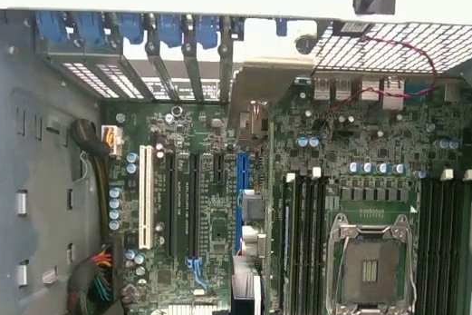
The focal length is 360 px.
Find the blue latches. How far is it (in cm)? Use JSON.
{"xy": [169, 30], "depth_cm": 18.4}
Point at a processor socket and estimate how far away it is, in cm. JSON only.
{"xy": [370, 271], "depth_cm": 31.7}
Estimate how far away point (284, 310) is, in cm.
31.5
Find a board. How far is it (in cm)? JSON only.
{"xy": [215, 135], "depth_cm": 30.8}
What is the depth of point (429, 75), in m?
0.277
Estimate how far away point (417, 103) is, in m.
0.311
